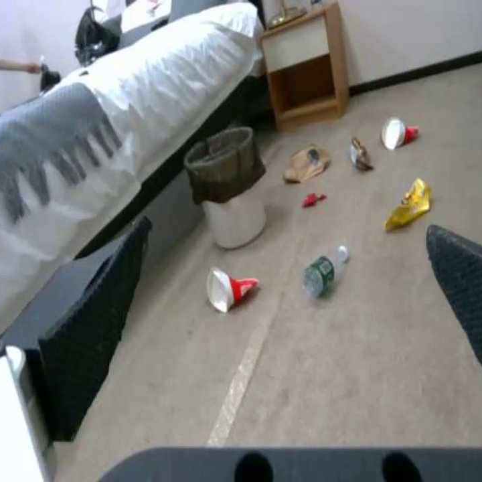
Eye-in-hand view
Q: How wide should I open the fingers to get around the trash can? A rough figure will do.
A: 218mm
